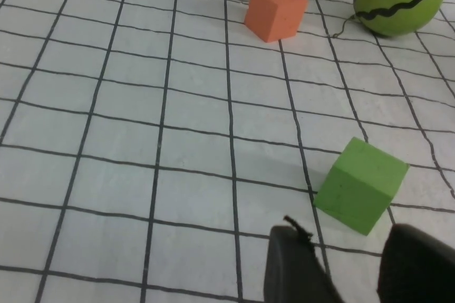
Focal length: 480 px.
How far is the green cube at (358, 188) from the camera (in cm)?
27.5
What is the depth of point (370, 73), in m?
0.401
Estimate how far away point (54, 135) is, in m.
0.294
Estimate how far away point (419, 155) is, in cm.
33.1
